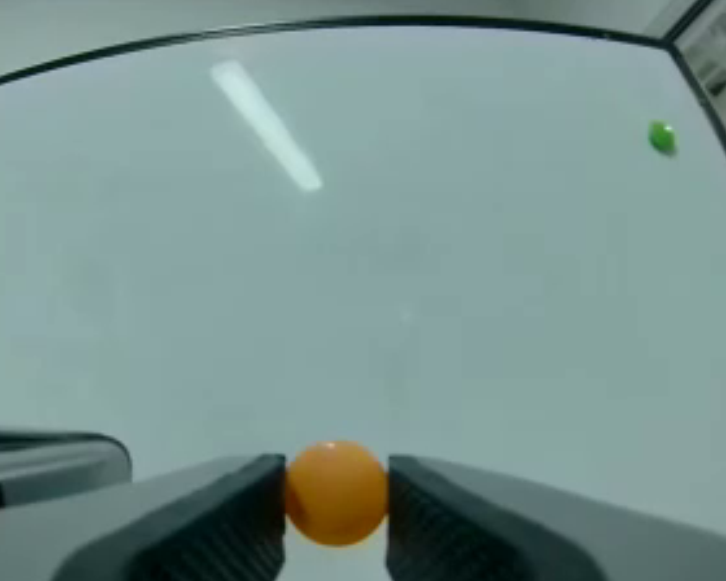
Work out how far the small orange magnet at column 333, row 494 is from the spot at column 102, row 42. I need it in cm. A rough figure will do.
145 centimetres
Of the green magnet at column 659, row 141 and the small orange magnet at column 333, row 494, which has the smaller depth?
the small orange magnet
Of the two, the spot at column 193, row 99 and the spot at column 102, row 42, which is closest to the camera?
the spot at column 193, row 99
What's the depth of the whiteboard at column 283, row 278 in this frame? I need it in cm. A rough figure will do.
27 centimetres
Estimate the distance from the camera to the spot at column 571, row 11. I need it in cm. A rough figure will do.
126 centimetres
By what amount is the spot at column 60, row 211 deeper than the spot at column 543, row 460? I need it in cm. A rough figure will do.
6 centimetres
